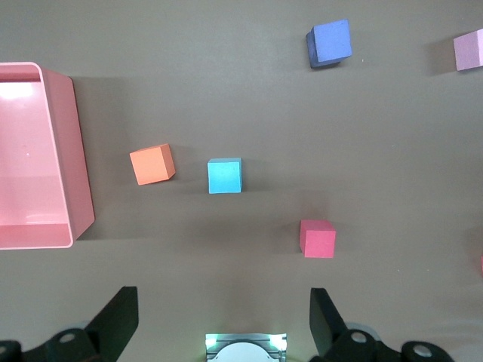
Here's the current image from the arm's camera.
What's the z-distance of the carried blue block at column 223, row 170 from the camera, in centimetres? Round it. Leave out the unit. 54
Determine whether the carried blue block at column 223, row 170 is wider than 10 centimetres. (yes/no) No.
